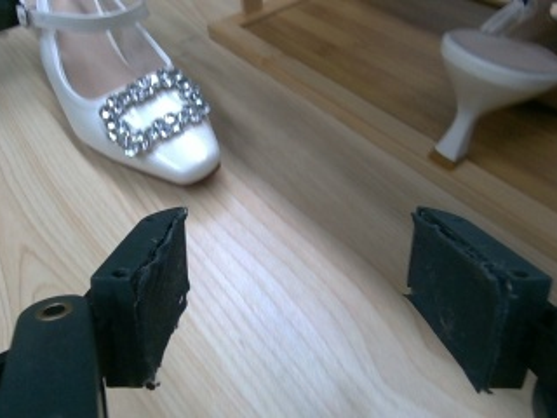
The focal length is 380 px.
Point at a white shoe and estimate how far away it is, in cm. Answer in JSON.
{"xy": [136, 108], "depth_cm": 21.8}
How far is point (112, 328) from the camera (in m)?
0.068
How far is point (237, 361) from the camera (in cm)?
16.4
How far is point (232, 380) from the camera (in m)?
0.159
